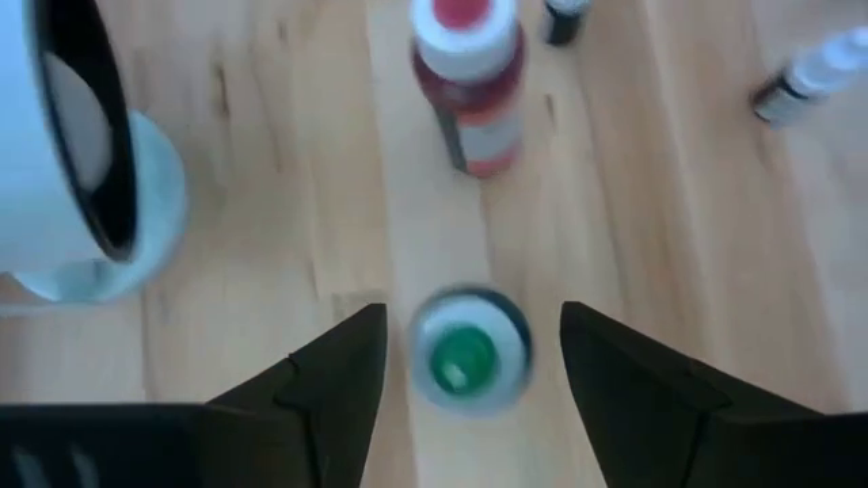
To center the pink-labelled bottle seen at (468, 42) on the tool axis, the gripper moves 0.3 centimetres left and 6.6 centimetres up.
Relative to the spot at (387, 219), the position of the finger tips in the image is lower.
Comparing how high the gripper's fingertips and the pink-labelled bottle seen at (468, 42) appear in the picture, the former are lower.
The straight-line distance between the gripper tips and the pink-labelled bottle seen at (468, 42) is 7.1 centimetres.
